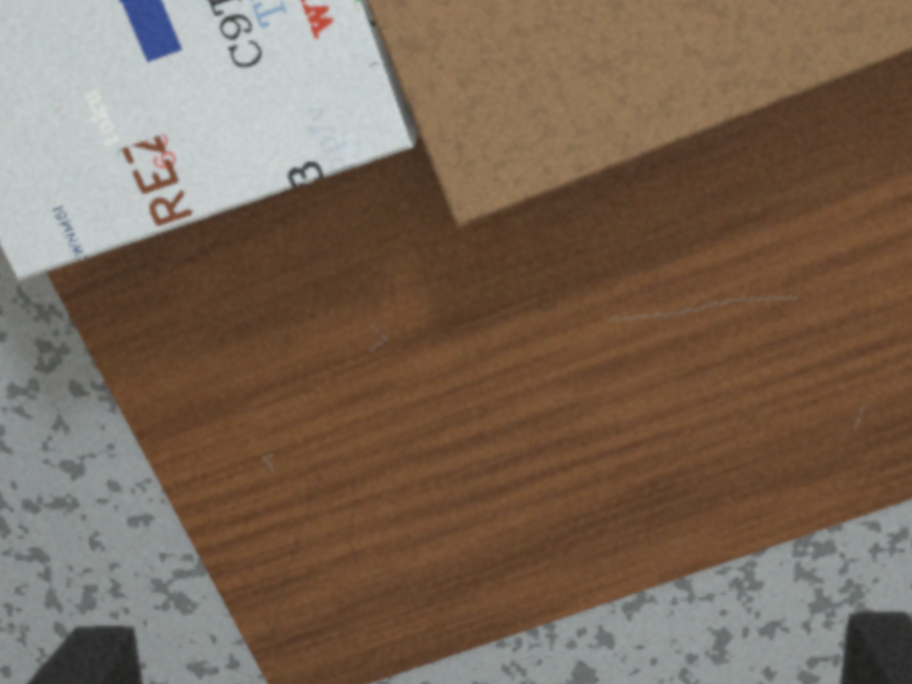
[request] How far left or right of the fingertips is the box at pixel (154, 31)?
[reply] For the box at pixel (154, 31): 0.069 m left.
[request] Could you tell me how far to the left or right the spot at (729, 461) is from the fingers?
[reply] 0.065 m right, approximately.
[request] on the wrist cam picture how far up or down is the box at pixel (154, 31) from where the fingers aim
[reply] Moving 0.068 m up aligns it.
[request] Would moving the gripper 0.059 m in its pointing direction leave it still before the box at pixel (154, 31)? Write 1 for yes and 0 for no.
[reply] 1
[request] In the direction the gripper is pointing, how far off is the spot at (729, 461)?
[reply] Something like 0.152 m.
